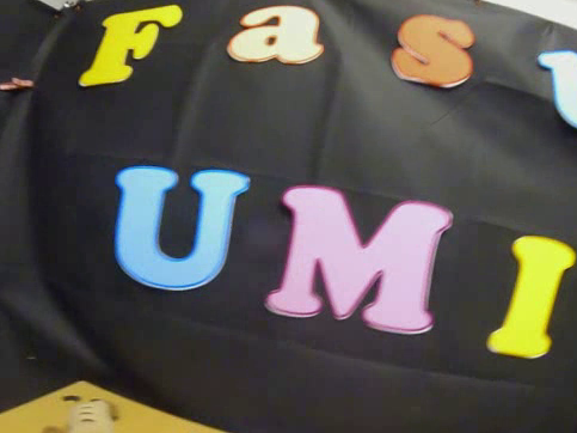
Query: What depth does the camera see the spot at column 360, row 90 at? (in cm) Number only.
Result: 84.1
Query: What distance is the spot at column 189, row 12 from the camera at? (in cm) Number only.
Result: 100.9
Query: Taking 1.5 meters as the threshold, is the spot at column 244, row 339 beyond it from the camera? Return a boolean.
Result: False
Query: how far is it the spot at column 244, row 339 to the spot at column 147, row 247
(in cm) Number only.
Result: 34.1
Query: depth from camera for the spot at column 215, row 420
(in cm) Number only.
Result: 79.6
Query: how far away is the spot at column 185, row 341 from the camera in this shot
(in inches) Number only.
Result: 33.1
